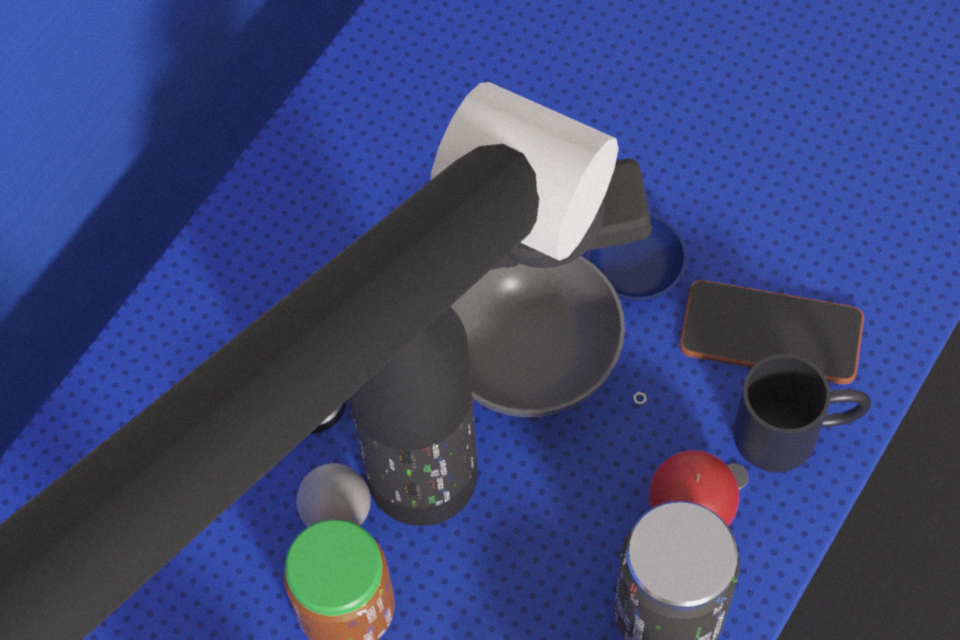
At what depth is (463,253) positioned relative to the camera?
30.40 inches

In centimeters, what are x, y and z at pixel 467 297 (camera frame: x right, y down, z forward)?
(-1.0, -1.8, 148.1)

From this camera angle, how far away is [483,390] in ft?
4.777

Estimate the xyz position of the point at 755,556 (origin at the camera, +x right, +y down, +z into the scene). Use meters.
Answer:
(0.213, 0.182, 1.402)

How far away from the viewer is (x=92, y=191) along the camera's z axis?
5.265ft

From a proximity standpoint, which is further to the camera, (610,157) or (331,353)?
(610,157)

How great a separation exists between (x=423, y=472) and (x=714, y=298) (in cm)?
31.7

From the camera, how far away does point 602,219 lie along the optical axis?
3.160ft

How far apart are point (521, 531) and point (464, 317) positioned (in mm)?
184

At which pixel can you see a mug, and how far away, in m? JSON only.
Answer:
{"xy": [788, 405], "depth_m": 1.454}

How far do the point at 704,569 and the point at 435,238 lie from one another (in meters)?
0.561

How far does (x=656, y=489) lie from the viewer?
137.7 cm

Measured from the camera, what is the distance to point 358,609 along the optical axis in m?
1.305

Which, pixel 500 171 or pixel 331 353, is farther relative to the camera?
pixel 500 171

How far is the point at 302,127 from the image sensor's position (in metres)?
1.590

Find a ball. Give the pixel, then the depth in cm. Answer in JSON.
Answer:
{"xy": [333, 495], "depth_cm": 137.5}

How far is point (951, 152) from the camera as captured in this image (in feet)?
5.117

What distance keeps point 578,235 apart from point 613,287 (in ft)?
1.955

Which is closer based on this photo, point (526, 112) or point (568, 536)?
point (526, 112)
